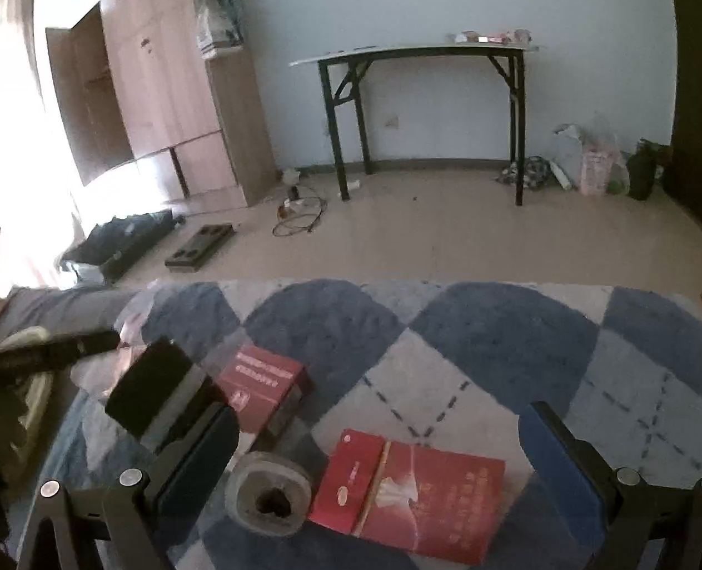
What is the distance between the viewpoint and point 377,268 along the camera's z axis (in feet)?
3.783

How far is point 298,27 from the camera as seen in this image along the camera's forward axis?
4.736 ft

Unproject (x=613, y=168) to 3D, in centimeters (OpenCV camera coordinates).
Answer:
(123.0, -59.4, 122.7)

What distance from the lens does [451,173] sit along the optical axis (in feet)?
5.553

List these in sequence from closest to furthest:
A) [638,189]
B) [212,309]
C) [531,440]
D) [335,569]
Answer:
[531,440]
[335,569]
[212,309]
[638,189]

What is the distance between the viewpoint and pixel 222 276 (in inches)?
51.06

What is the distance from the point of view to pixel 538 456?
0.268 ft

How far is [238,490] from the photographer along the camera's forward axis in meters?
0.146

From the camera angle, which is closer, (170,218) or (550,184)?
(550,184)

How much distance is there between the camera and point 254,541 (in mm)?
150

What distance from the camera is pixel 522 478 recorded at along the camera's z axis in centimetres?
14.6

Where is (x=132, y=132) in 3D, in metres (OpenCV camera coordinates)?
(-1.322, -0.934, 1.617)

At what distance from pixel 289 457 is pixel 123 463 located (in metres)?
0.148

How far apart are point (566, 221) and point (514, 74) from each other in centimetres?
71.8

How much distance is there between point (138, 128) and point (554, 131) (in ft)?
7.467

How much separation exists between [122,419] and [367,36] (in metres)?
1.836

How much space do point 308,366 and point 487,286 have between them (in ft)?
0.500

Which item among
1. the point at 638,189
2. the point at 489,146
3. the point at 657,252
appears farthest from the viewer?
the point at 489,146

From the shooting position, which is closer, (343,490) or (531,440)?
(531,440)

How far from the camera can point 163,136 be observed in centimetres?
160.2

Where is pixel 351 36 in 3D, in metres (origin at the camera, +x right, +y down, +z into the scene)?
(-0.023, -1.271, 1.429)

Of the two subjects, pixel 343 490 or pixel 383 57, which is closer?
pixel 343 490

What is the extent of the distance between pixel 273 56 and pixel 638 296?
1995 mm
